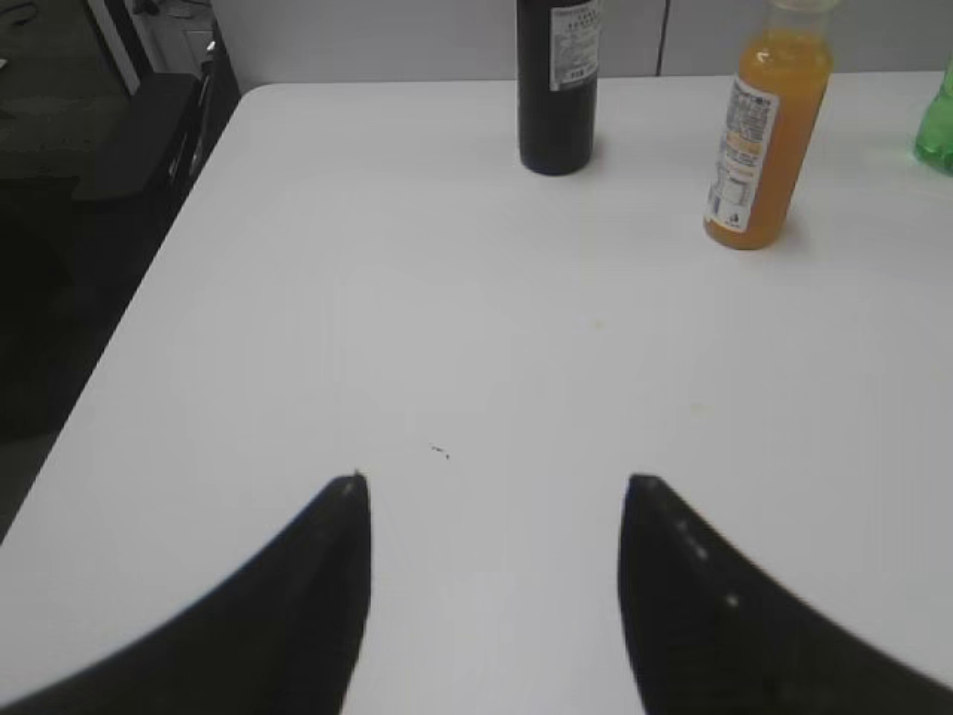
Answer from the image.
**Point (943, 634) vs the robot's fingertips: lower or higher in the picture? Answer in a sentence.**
Point (943, 634) is lower in the picture.

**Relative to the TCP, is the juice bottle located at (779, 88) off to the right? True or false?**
true

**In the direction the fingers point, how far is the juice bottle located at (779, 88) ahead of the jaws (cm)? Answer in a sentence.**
In the gripper's forward direction, the gap from the tips to the juice bottle located at (779, 88) measures 34cm.

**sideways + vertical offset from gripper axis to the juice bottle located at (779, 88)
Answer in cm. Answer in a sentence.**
The in-plane displacement from the gripper axis to the juice bottle located at (779, 88) amounts to 16cm to the right and 6cm up.

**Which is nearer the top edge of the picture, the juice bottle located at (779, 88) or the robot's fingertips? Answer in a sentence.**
The juice bottle located at (779, 88) is closer to the top edge than the robot's fingertips.

